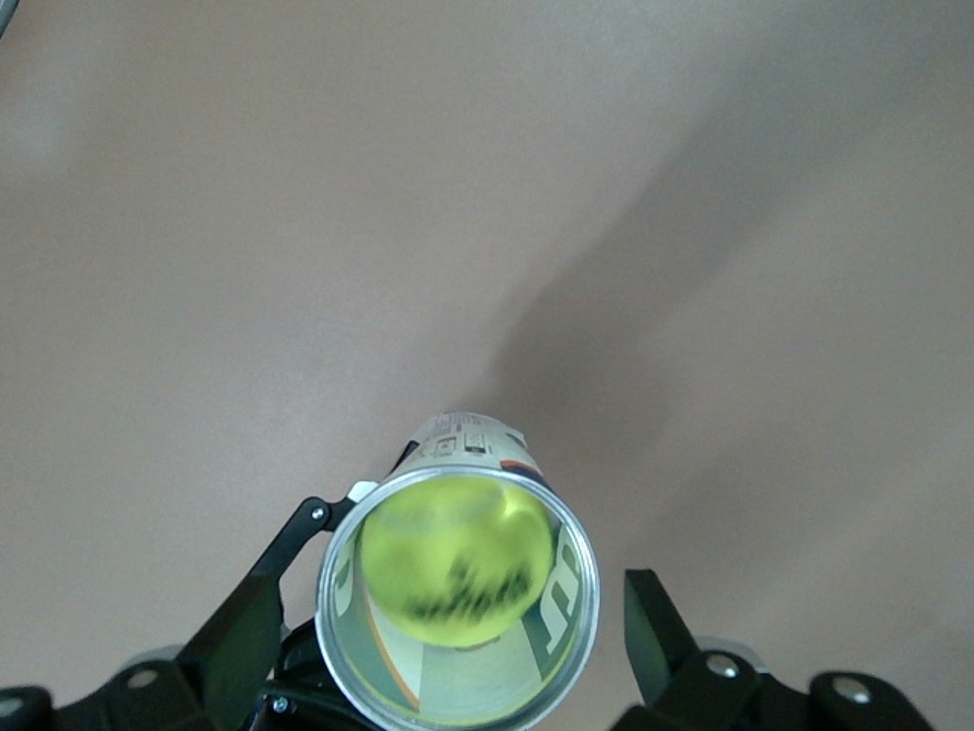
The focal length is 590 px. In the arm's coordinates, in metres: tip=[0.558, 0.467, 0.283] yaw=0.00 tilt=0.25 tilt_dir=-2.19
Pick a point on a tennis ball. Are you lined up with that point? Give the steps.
Tennis ball: pixel (454, 549)
Going straight down, the gripper lands at: (478, 495)
Gap right in the image ~ -0.008 m
Gap up in the image ~ -0.018 m
Image right, in the arm's axes = (cos(yaw), sin(yaw)) = (cos(0.00), sin(0.00)) = (1.000, 0.000)
Image up, in the arm's axes = (-sin(yaw), cos(yaw)) = (0.000, 1.000)
Move = gap right * image right + gap up * image up = -0.008 * (1.000, 0.000) + (-0.018) * (0.000, 1.000) = (-0.008, -0.018) m
New position = tip + move = (0.558, 0.467) + (-0.008, -0.018) = (0.550, 0.449) m
Distance to move = sqrt((-0.008)**2 + (-0.018)**2) = 0.01970 m
Lined up (within 0.02 m)? 0.01970 < 0.02, so yes
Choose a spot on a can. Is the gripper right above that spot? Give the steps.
Can: pixel (407, 681)
Going straight down, the gripper lands at: (478, 495)
Gap right in the image ~ -0.020 m
Gap up in the image ~ -0.051 m
Image right, in the arm's axes = (cos(yaw), sin(yaw)) = (cos(0.00), sin(0.00)) = (1.000, 0.000)
Image up, in the arm's axes = (-sin(yaw), cos(yaw)) = (0.000, 1.000)
Move = gap right * image right + gap up * image up = -0.020 * (1.000, 0.000) + (-0.051) * (0.000, 1.000) = (-0.020, -0.051) m
New position = tip + move = (0.558, 0.467) + (-0.020, -0.051) = (0.538, 0.416) m
Distance to move = sqrt((-0.020)**2 + (-0.051)**2) = 0.055 m
Lined up (within 0.02 m)? 0.055 >= 0.02, so no
